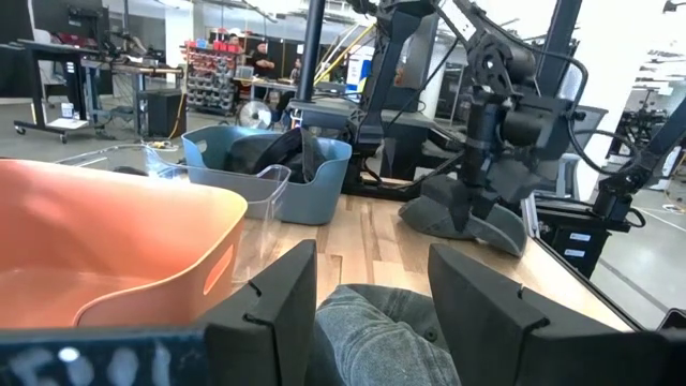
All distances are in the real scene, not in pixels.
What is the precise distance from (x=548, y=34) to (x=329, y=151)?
0.454 m

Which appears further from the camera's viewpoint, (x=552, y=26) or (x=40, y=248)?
(x=552, y=26)

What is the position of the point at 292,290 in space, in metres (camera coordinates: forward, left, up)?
(0.072, 0.011, -0.019)

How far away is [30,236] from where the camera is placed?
0.325 m

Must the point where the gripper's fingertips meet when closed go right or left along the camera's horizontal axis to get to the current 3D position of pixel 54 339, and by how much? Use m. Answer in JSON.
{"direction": "left", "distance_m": 0.040}

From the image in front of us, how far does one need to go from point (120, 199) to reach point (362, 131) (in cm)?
44.3

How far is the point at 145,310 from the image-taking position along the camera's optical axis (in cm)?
17.6

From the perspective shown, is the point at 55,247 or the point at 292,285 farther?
the point at 55,247

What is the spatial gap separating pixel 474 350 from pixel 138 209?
334mm

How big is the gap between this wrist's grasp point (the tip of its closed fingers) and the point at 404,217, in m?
0.518

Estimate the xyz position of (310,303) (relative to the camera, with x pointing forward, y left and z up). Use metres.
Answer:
(0.090, 0.009, -0.028)

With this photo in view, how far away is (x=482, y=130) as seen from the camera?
1.516 ft

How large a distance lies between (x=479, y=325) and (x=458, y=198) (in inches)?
18.01

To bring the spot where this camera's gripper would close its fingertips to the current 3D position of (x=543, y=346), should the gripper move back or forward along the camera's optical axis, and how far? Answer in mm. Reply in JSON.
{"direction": "back", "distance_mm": 53}

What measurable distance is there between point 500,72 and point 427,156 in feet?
1.786

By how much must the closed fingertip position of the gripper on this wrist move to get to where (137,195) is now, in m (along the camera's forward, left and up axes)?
(0.212, 0.205, 0.020)

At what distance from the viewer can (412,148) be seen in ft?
3.296

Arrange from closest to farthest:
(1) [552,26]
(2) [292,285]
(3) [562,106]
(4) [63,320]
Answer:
1. (2) [292,285]
2. (4) [63,320]
3. (3) [562,106]
4. (1) [552,26]

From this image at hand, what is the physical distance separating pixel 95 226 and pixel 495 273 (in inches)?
14.52

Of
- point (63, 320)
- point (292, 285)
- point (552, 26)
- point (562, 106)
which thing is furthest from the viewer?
point (552, 26)

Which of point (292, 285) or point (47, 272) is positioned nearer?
point (292, 285)

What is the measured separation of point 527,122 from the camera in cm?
42.1

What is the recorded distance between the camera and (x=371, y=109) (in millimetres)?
654

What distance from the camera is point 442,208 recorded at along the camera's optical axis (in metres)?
0.565

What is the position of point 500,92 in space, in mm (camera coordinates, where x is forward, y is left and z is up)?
(438, -195, 132)

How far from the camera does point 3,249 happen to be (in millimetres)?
319

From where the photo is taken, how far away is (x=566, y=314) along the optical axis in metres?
0.064
